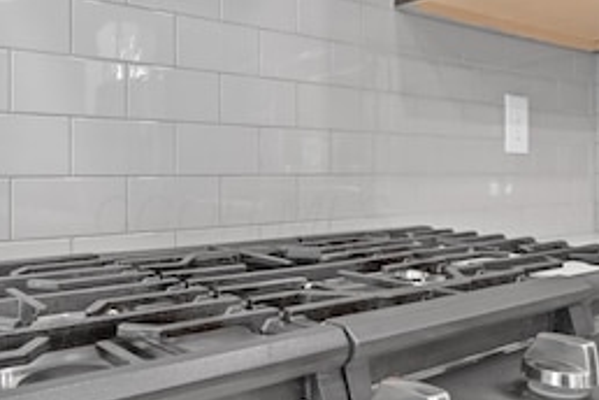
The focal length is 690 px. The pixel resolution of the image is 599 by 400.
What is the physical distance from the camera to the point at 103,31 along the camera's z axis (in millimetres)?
990

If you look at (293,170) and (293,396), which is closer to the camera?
(293,396)

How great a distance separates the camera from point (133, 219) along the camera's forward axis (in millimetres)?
1022

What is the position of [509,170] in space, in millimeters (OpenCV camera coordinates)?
(503, -68, 1741)

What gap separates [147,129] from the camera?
104 centimetres

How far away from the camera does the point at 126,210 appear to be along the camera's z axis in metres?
1.02

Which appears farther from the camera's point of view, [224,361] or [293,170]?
[293,170]

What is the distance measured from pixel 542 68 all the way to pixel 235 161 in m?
1.03

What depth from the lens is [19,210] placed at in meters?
0.91

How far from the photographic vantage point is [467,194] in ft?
5.29

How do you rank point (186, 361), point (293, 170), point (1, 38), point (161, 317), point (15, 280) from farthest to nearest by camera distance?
point (293, 170), point (1, 38), point (15, 280), point (161, 317), point (186, 361)

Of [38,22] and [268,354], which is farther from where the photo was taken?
[38,22]

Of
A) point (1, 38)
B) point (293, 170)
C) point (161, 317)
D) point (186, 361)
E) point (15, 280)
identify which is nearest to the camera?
point (186, 361)

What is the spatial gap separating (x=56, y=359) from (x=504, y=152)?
1.42 meters

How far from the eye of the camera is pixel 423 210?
4.94 ft

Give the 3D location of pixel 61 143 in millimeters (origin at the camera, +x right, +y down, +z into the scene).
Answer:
(-335, -79, 946)

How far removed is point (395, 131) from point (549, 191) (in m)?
0.63

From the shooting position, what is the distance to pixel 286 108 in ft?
4.07

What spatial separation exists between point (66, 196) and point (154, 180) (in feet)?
0.47

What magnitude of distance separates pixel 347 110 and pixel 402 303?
77 centimetres

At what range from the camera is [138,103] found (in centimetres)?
103

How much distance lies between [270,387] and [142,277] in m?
0.31

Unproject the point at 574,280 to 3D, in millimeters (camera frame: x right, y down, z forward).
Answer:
(282, 84, 747)
